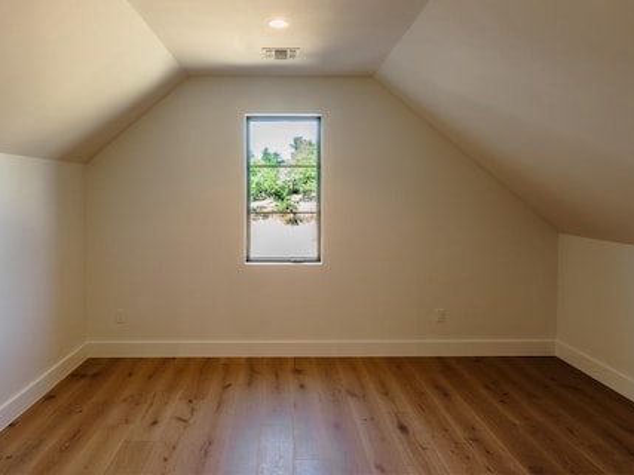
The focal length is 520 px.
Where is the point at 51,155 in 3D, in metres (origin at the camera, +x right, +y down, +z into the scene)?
(-1.88, -0.58, 3.58)

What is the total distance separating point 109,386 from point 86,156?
72.5 inches

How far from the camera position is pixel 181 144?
432 centimetres

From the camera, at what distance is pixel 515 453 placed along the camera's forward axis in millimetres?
2835

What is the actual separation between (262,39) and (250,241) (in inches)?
70.5

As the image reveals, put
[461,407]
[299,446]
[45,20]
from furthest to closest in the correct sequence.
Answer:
[461,407], [299,446], [45,20]

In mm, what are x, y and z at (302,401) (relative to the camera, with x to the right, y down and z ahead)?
(-102, 1090, 3477)

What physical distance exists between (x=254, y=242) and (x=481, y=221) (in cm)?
194

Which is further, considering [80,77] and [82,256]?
[82,256]

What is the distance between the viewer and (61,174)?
3844mm

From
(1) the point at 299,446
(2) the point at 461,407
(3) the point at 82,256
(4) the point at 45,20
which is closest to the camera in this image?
(4) the point at 45,20

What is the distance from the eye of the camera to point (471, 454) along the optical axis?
2.80m

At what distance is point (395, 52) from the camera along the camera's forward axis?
3567 mm

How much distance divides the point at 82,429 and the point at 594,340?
3642 mm

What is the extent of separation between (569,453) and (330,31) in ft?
8.88

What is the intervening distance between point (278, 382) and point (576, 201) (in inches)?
94.5

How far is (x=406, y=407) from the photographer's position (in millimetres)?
3417

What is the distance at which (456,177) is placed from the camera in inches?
176

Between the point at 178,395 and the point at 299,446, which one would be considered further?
the point at 178,395

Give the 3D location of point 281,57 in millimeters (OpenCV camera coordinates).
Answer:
(-257, -1284, 3714)

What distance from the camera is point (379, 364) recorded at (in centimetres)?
430

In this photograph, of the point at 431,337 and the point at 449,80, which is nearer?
the point at 449,80

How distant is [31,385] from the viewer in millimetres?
3335
